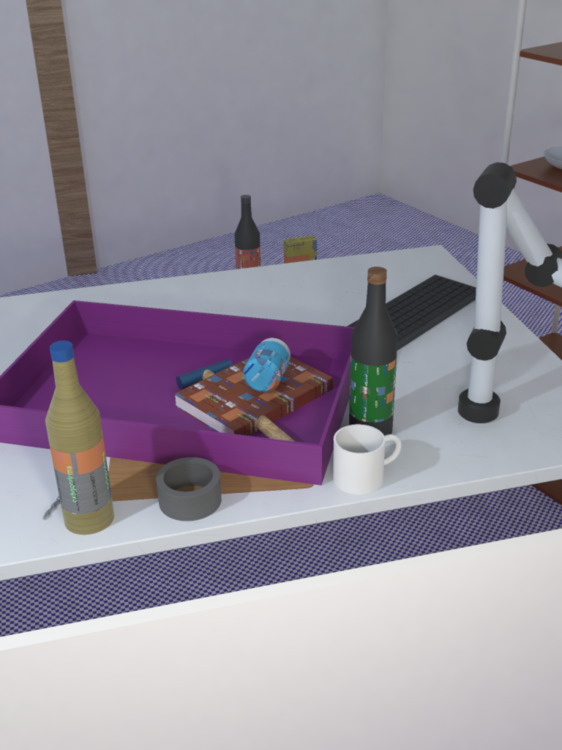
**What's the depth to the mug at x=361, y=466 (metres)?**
1.38 m.

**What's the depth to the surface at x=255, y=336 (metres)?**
1.78 m.

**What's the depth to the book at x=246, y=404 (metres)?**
1.58 m.

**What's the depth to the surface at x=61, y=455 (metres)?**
1.26 m.

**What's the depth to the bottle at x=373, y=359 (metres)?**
1.44 m.

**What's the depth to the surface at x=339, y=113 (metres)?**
4.35 m.

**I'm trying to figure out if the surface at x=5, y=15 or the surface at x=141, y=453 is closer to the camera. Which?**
The surface at x=141, y=453.

